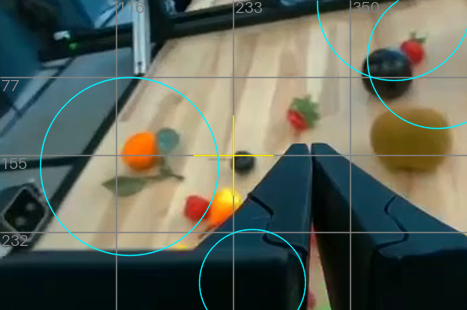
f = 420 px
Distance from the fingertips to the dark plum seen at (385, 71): 37.7 cm.
